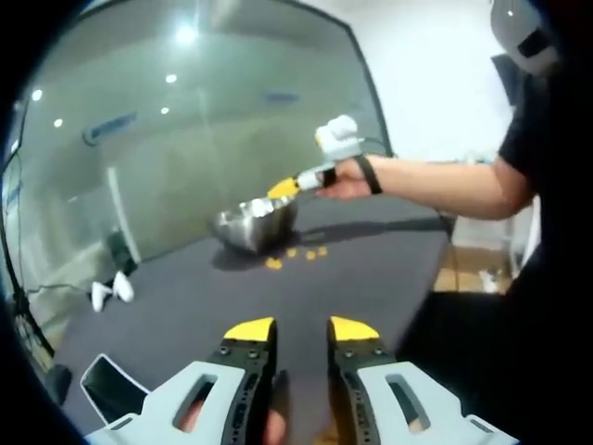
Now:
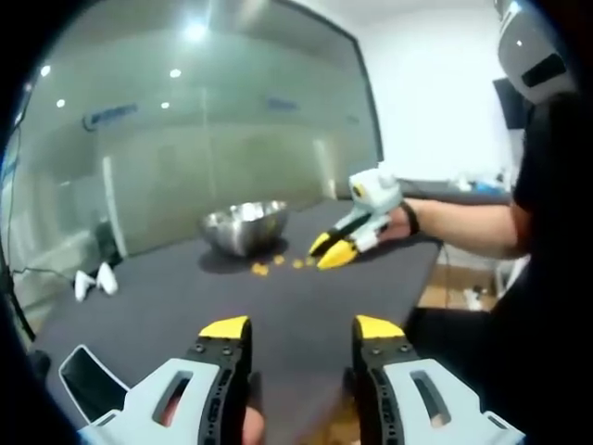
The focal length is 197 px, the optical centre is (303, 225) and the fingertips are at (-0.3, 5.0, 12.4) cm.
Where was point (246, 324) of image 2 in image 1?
[272, 325]
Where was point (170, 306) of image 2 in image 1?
[188, 308]
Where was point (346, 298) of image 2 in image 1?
[360, 287]
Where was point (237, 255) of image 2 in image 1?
[250, 251]
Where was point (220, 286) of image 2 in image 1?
[235, 285]
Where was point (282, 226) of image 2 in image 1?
[292, 219]
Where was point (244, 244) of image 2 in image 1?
[255, 240]
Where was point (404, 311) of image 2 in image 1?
[417, 298]
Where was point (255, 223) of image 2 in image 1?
[265, 218]
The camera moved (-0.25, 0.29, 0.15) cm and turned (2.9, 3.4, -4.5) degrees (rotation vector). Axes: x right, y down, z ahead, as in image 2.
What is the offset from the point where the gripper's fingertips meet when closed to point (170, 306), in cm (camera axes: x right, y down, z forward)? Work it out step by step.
Match in image 1: (188, 308)
Lens distortion: too large to triangulate
Depth ≈ 22.6 cm
Right of the camera ≈ -19.7 cm
Down from the camera ≈ 12.0 cm
From the fingertips = (right, down, depth) - fingertips = (-19.7, 12.0, 22.6) - (-0.3, 5.0, 12.4) = (-19.4, 7.0, 10.2) cm
If I closed now, would that point be between the fingertips? no
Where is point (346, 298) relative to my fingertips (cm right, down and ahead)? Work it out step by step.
Match in image 1: (360, 287)
Lens distortion: small
With the camera's turn undone = (360, 287) rotated by (-2.9, -3.4, 4.5) degrees = (343, 301)
Shift in x = 343 - 346 = -3 px, too small to triangulate
Depth ≈ 22.3 cm
Right of the camera ≈ 5.1 cm
Down from the camera ≈ 8.9 cm
From the fingertips = (right, down, depth) - fingertips = (5.1, 8.9, 22.3) - (-0.3, 5.0, 12.4) = (5.4, 3.9, 9.9) cm
If I closed now, would that point be between the fingertips? no
